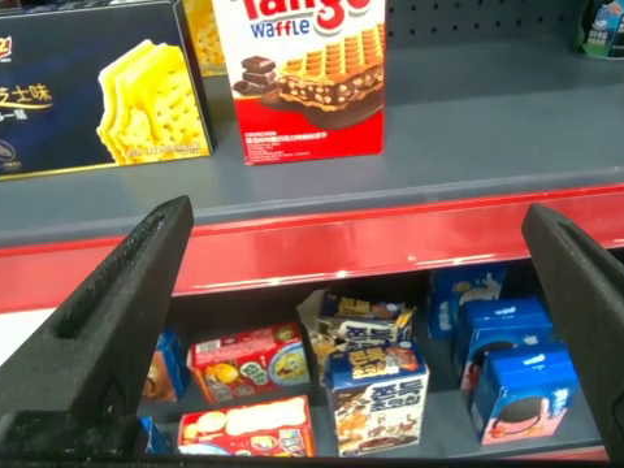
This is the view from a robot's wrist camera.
Q: Need depth of the wafer box at (307, 72) from the camera. Use a full sentence.
A: From where the picture was taken, the wafer box at (307, 72) is about 10.2 inches away.
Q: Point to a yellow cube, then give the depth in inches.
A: I don't see any yellow cube in this image.
